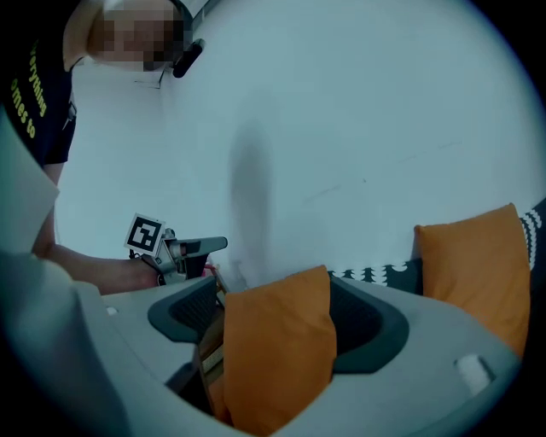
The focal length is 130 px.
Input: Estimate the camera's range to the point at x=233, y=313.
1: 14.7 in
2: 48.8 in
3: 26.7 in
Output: 1
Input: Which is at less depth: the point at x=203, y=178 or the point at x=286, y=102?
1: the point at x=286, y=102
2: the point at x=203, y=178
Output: 1
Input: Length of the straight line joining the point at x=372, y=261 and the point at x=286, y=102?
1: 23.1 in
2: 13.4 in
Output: 1
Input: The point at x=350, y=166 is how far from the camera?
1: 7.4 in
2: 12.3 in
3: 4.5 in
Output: 2
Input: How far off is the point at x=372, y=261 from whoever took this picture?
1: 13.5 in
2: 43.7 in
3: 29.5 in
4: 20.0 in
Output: 1
